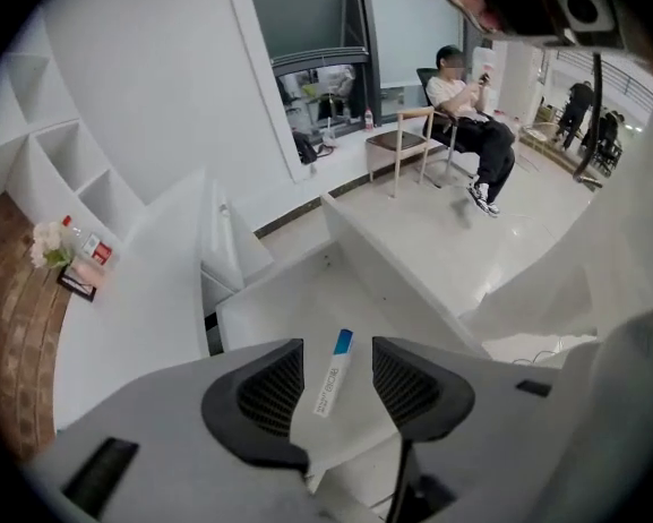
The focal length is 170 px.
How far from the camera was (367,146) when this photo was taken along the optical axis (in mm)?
1214

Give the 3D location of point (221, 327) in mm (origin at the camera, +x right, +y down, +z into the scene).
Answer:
(-212, 135, 309)

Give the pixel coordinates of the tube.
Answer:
(328,373)

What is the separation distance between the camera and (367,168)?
138.4cm

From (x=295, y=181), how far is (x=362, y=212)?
0.572 m

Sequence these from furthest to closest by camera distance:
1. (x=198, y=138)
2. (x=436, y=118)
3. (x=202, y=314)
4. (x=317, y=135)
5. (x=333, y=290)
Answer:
(x=317, y=135)
(x=436, y=118)
(x=198, y=138)
(x=333, y=290)
(x=202, y=314)

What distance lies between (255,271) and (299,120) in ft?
4.153

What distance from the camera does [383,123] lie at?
1.373m

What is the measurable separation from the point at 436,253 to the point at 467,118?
1.101m

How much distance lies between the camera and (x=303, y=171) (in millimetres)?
1163

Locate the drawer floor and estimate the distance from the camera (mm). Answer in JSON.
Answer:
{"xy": [309, 293], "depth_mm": 395}

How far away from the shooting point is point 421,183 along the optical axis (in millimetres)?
1348

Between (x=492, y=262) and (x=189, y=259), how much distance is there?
57.63 inches

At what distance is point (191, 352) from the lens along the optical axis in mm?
165

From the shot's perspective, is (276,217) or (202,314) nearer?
(202,314)

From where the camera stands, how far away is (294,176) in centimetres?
115.8

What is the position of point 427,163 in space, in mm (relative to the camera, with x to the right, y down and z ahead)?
(1057, -1031, 1461)

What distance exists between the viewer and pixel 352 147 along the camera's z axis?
119.1 cm

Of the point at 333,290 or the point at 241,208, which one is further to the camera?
the point at 241,208
